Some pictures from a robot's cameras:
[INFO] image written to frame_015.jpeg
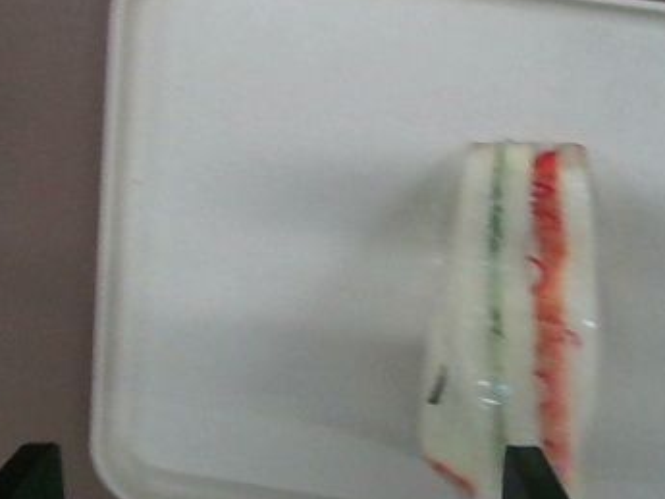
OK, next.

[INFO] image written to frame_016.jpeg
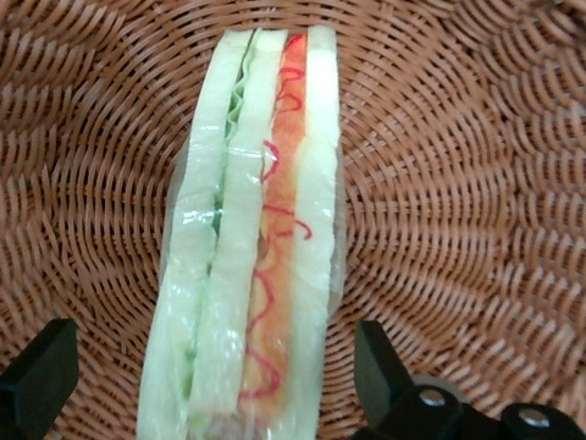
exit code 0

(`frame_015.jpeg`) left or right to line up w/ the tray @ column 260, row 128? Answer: Left.
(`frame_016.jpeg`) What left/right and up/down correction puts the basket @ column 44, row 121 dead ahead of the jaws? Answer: Move 3.3 inches left and 2.7 inches up to align with the basket @ column 44, row 121.
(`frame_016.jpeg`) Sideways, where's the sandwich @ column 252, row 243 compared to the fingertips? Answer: 0.4 inches right, more or less.
